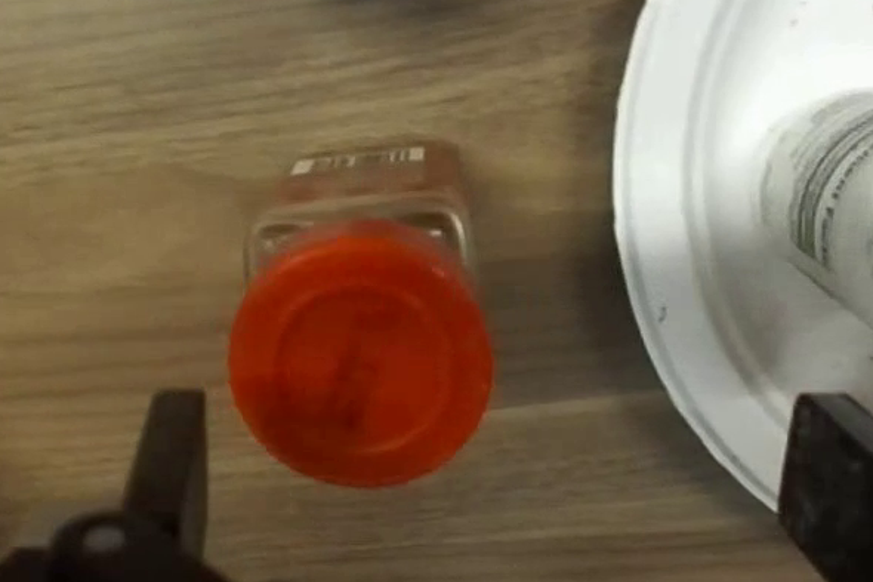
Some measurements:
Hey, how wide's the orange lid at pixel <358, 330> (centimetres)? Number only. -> 4.2
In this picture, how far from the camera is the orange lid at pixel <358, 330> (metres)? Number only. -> 0.173
